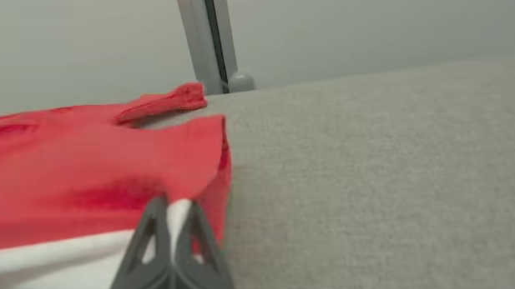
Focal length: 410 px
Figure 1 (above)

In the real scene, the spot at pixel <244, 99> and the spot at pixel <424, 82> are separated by 123 mm, point to point.
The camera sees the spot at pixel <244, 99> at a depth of 325 mm.
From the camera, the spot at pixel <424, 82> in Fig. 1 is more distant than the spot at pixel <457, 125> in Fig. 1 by 52 mm.
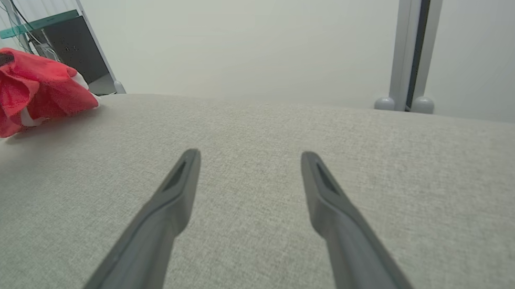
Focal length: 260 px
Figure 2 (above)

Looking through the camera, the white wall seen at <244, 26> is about 600 mm away.
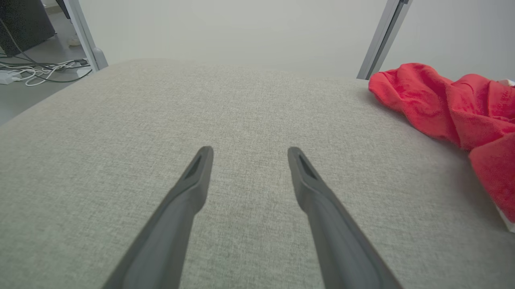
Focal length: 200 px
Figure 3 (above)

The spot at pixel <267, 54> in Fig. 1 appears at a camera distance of 626 mm.
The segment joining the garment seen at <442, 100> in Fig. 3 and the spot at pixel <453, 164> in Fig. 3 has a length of 74 mm.
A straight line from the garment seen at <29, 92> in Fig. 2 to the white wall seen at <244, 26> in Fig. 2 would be 447 mm long.
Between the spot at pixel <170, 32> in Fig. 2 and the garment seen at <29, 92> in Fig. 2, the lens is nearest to the garment seen at <29, 92> in Fig. 2.
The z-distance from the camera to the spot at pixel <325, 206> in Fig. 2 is 78 mm.
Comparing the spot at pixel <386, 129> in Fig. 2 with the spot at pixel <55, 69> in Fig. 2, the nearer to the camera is the spot at pixel <386, 129> in Fig. 2.
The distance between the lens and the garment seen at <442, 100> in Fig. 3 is 214 mm.
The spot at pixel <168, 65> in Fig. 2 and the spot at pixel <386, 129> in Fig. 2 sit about 727 mm from each other.
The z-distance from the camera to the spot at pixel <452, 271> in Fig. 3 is 123 mm.
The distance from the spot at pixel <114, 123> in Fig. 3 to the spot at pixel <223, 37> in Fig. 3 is 515 mm.
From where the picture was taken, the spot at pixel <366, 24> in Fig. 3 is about 543 mm away.
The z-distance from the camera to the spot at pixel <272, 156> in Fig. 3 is 188 mm.
